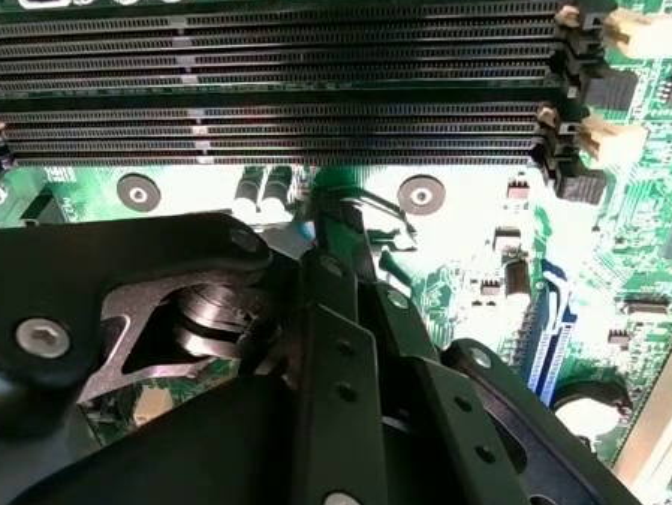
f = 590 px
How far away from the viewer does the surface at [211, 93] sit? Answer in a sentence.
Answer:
Seen from the camera, the surface at [211, 93] lies at a depth of 13.6 cm.
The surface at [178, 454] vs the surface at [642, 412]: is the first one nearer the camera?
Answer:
Yes
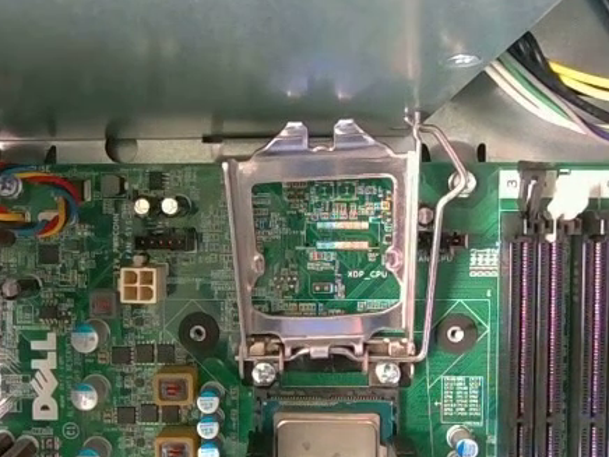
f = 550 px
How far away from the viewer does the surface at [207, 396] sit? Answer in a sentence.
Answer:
Seen from the camera, the surface at [207, 396] lies at a depth of 15.1 cm.
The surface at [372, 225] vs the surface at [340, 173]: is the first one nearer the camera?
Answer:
No
